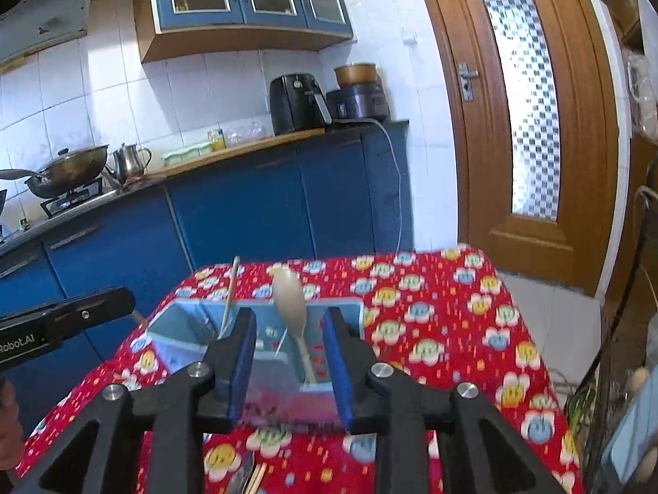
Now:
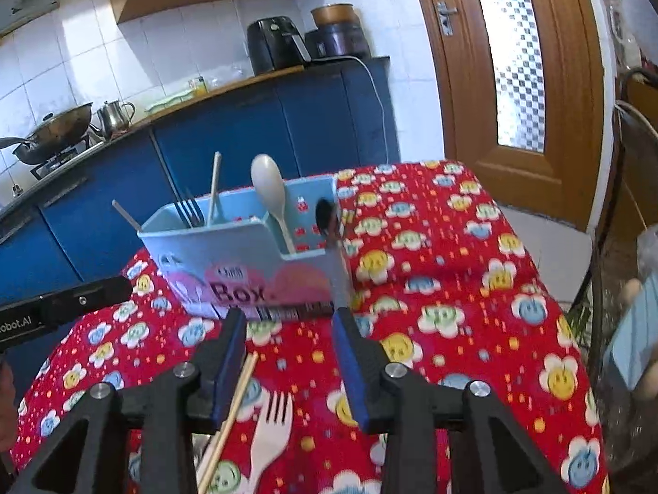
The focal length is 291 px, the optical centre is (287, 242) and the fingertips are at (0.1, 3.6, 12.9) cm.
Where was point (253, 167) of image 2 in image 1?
[275, 278]
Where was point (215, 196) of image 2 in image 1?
[230, 304]
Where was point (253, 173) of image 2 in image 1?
[274, 286]
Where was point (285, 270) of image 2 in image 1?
[301, 397]
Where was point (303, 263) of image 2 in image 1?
[320, 394]
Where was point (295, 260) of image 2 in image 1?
[313, 391]
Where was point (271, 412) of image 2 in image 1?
out of view
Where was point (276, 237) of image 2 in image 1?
[294, 362]
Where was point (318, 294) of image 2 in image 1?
[332, 417]
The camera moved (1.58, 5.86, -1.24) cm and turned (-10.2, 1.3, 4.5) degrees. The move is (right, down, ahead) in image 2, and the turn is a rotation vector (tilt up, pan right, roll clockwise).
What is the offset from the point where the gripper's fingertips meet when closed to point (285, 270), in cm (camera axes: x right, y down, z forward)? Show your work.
Same point in image 1: (301, 397)
Lens distortion: too large to triangulate
Estimated depth ≈ 23.1 cm
Right of the camera = (x - centre x) * depth / focal length = (285 - 287) * 23.1 / 291 = -0.2 cm
Down from the camera = (y - centre y) * depth / focal length = (270 - 242) * 23.1 / 291 = 2.2 cm
From the fingertips = (right, down, depth) - fingertips = (-0.2, 2.2, 23.1) - (0.1, 3.6, 12.9) = (-0.3, -1.4, 10.2) cm
Between the fingers? no
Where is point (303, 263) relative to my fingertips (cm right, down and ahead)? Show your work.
Same point in image 1: (320, 394)
Lens distortion: too large to triangulate
Estimated depth ≈ 22.5 cm
Right of the camera = (x - centre x) * depth / focal length = (303 - 287) * 22.5 / 291 = 1.2 cm
Down from the camera = (y - centre y) * depth / focal length = (263 - 242) * 22.5 / 291 = 1.6 cm
From the fingertips = (right, down, depth) - fingertips = (1.2, 1.6, 22.5) - (0.1, 3.6, 12.9) = (1.1, -2.0, 9.6) cm
Between the fingers? no
